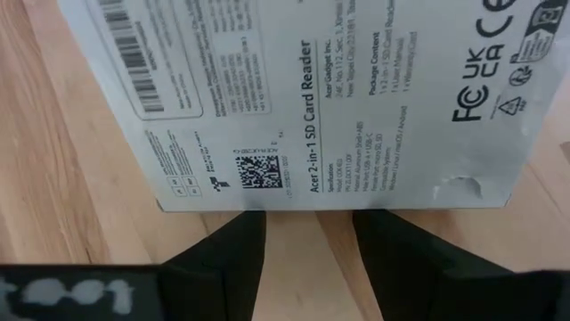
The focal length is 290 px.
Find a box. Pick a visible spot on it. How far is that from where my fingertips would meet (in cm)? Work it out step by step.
Where the fingertips would meet: at (313, 213), depth ~ 11.0 cm
Box: at (296, 103), depth ~ 6.9 cm
Ahead = object depth - fingertip depth = 6.9 - 11.0 = -4.1 cm
Right of the fingertips ~ -0.8 cm
Down from the fingertips ~ -3.3 cm
Total distance = sqrt(ahead**2 + right**2 + down**2) = sqrt((-4.1)**2 + (-0.8)**2 + (-3.3)**2) = 5.3 cm
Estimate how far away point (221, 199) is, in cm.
9.3
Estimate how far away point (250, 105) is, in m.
0.070
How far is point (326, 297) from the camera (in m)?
0.112
